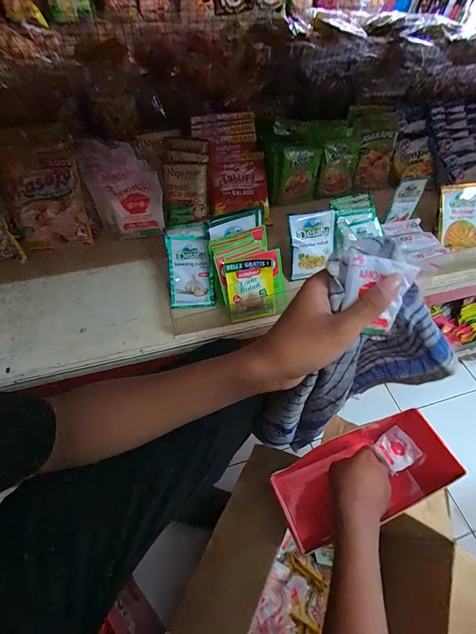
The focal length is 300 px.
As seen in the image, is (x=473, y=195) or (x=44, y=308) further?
(x=473, y=195)

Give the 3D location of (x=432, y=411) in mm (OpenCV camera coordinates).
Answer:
(598, 290, 919)

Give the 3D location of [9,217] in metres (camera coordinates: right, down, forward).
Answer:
(-0.385, -0.168, 0.506)

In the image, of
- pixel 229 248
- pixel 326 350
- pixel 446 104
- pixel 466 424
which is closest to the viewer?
pixel 326 350

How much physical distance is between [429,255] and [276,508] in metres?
0.505

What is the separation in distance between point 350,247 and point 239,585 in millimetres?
520

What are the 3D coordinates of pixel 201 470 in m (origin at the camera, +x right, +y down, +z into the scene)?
(-0.042, 0.177, 0.345)

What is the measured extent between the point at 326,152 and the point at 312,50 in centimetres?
18.1

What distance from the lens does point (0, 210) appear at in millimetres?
497

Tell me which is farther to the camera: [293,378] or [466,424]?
[466,424]

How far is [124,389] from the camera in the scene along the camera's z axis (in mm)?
327

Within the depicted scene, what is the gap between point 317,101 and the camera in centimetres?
58.8

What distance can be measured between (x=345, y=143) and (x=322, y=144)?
0.066 m

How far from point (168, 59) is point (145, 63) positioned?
52 mm

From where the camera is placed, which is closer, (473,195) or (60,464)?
(60,464)

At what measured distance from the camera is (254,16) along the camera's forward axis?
1.696 feet

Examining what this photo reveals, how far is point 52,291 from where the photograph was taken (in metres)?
0.480

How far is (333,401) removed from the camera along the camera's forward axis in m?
0.342

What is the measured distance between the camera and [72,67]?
0.555 meters

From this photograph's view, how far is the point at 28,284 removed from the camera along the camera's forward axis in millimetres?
488

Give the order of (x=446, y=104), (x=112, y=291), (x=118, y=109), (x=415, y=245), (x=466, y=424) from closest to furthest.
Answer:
1. (x=112, y=291)
2. (x=415, y=245)
3. (x=118, y=109)
4. (x=446, y=104)
5. (x=466, y=424)

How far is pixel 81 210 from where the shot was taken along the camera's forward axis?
0.535 meters

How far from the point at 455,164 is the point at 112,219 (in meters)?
0.726
